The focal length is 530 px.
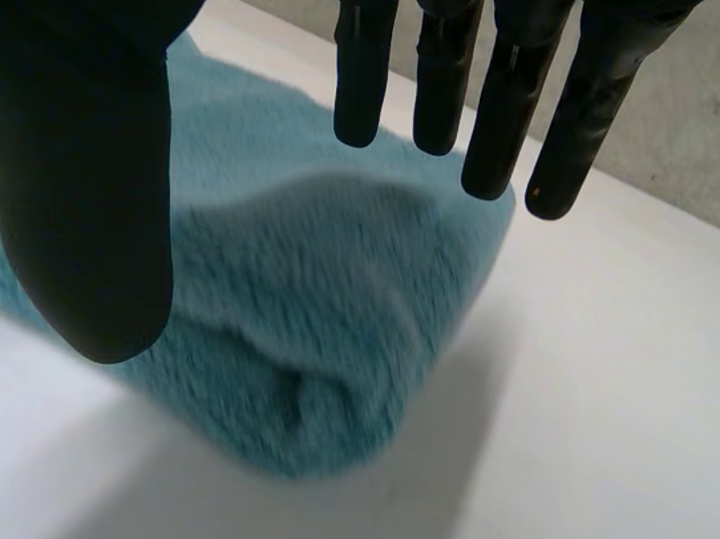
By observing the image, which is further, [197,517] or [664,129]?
[664,129]

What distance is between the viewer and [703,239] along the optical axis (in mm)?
527

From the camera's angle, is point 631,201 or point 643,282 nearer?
point 643,282

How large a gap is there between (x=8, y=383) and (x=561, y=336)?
1.004 ft

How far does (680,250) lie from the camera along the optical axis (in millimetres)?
487

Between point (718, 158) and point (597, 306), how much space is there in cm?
30.4

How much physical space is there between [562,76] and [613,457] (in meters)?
0.441

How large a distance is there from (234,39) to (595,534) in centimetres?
55.0

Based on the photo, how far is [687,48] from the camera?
1.724 feet

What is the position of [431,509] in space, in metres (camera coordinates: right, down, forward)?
(0.032, 0.107, 0.230)

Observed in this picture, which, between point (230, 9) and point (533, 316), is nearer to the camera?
point (533, 316)

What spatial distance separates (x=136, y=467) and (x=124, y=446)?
0.011m

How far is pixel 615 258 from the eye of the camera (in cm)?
43.1

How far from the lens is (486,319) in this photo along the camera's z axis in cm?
33.5

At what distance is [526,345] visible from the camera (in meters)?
0.323

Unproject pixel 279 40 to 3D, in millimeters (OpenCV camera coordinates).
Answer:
(-93, -263, 606)

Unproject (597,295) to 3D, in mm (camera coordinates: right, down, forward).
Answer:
(173, 19, 383)

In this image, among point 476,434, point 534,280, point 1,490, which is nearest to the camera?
point 1,490

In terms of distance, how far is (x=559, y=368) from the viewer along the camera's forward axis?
316 mm

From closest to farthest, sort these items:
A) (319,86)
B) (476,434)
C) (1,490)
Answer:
(1,490), (476,434), (319,86)

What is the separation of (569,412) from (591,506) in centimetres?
5.4

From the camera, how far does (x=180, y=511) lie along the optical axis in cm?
20.6

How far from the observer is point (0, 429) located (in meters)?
0.213
